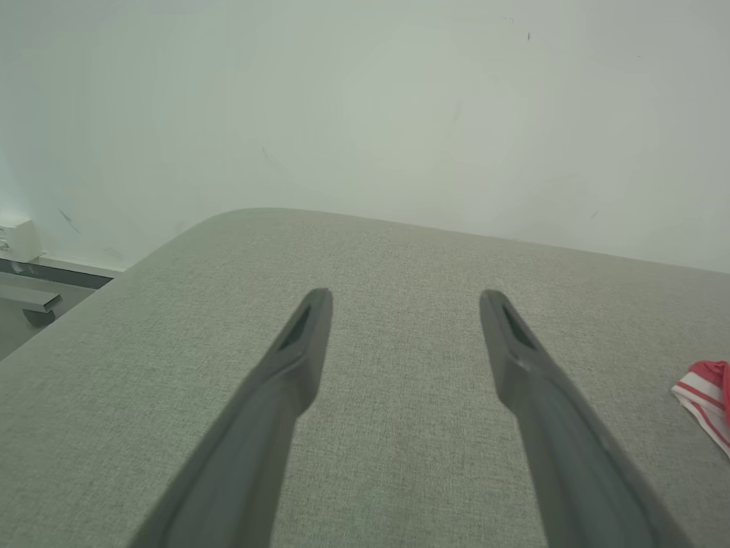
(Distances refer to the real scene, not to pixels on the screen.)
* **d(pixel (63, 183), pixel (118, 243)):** 154 mm
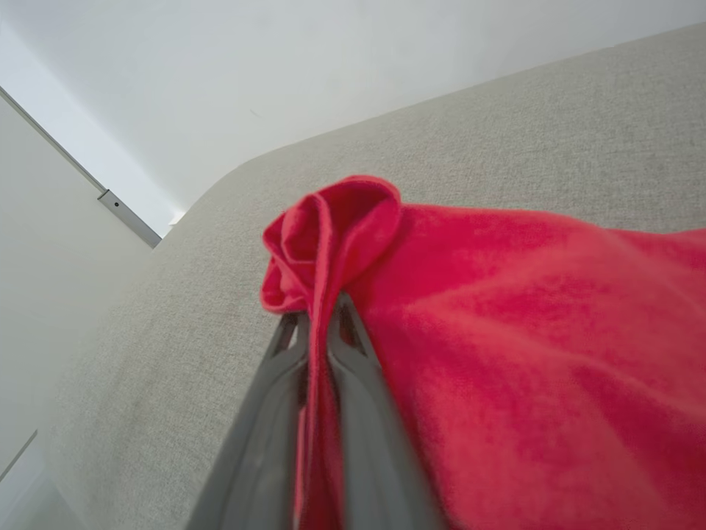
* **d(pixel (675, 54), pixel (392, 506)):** 353 mm
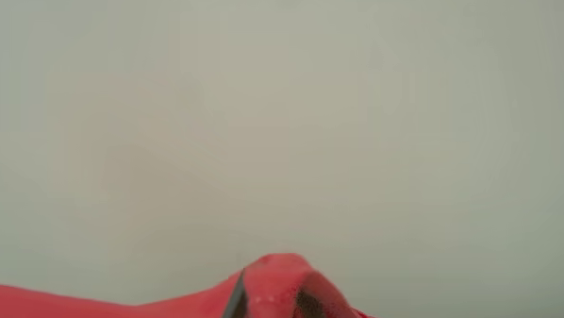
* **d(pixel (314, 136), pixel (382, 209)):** 95 mm
